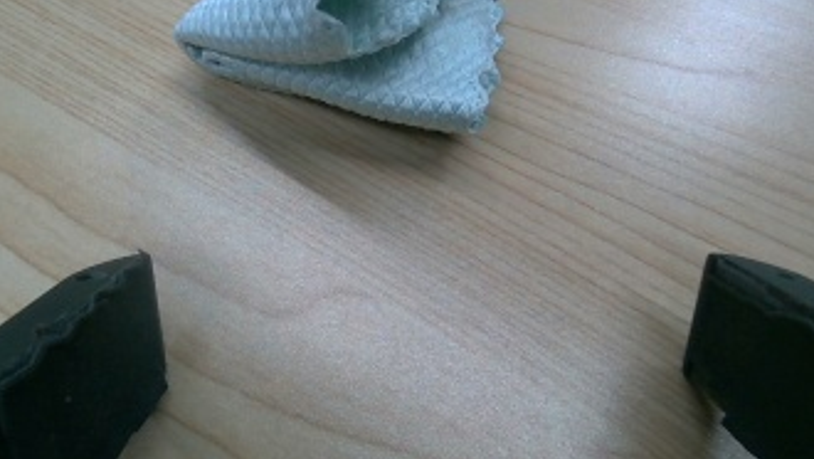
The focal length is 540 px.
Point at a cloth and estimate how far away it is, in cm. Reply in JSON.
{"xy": [349, 28], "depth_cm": 8.9}
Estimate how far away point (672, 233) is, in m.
0.104
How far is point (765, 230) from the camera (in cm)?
10.4
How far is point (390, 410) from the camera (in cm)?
8.9
